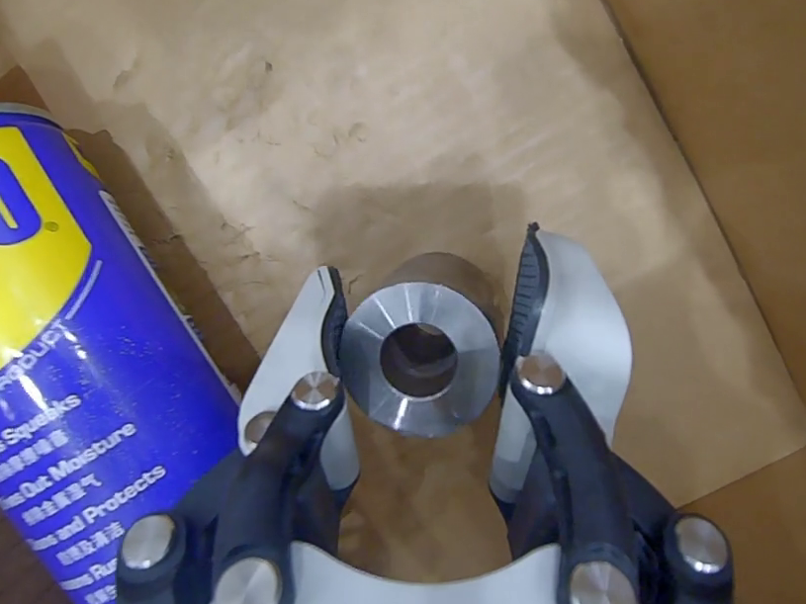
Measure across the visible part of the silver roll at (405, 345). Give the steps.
Physical size ≈ 3.5 cm
Opposite edges: (341, 345), (497, 345)
Apparent size = 497 - 341 = 156 px
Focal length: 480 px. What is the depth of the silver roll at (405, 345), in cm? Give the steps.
Distance from the camera = focal length · physical size / apparent size = 480 · 3.5 / 156 = 10.8 cm
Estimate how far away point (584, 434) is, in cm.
7.8
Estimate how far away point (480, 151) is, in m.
0.149
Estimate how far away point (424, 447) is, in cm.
16.7
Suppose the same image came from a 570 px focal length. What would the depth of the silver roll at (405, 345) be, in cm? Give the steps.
Distance from the camera = focal length · physical size / apparent size = 570 · 3.5 / 156 = 12.8 cm
